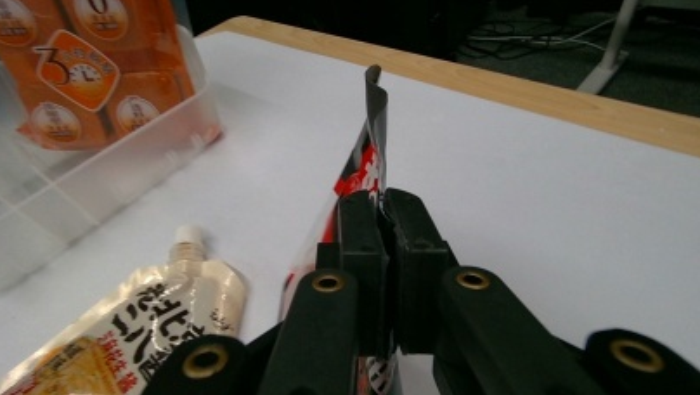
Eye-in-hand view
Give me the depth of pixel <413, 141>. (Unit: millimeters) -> Roughly 300 mm from the viewpoint.
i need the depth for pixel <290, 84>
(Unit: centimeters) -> Its depth is about 39.1 cm.
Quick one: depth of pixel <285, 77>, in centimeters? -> Maybe 40.2 cm.
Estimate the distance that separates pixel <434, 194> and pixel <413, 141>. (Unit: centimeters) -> I get 6.0 cm.
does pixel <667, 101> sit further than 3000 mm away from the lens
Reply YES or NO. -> NO
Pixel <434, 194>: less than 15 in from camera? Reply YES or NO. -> YES
